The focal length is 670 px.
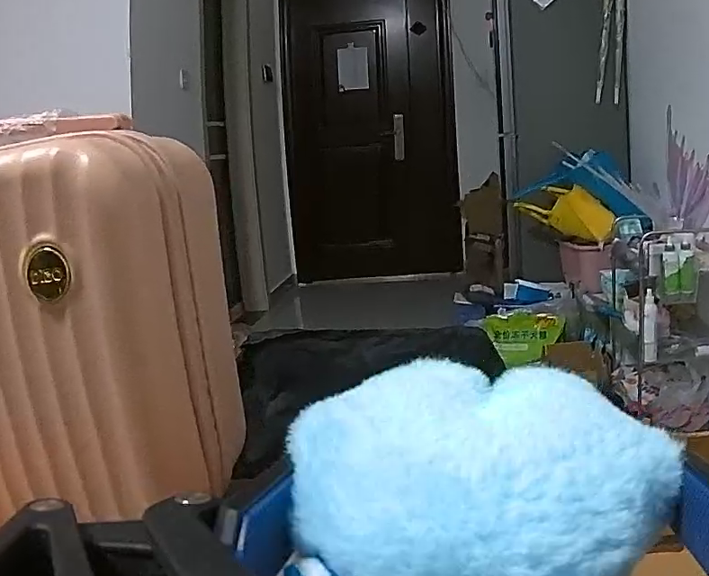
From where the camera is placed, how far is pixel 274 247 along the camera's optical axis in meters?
4.411

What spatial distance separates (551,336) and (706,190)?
84.0 cm

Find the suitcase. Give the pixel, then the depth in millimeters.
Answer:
[4, 328], 303 millimeters

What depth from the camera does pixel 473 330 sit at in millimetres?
1107

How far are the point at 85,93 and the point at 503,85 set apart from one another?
1726 mm

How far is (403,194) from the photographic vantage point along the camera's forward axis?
4628 mm

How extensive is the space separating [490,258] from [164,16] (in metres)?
2.469

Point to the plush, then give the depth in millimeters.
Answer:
[486, 471], 109 millimeters

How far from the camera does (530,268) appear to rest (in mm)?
2836

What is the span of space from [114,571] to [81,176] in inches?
9.00

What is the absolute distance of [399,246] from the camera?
4720 mm

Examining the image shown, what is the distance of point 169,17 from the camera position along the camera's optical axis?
279.3 centimetres

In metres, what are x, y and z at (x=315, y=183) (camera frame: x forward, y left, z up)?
(4.686, 0.285, 0.728)

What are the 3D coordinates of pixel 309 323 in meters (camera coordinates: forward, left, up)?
(3.972, 0.265, -0.207)

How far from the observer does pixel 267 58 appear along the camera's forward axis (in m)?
4.298

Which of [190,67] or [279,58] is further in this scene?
[279,58]

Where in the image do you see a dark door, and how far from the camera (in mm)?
(369, 125), 4550 mm

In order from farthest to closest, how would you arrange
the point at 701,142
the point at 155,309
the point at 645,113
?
the point at 645,113 > the point at 701,142 > the point at 155,309

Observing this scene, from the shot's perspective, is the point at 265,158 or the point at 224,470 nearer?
the point at 224,470

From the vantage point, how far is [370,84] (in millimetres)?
4488
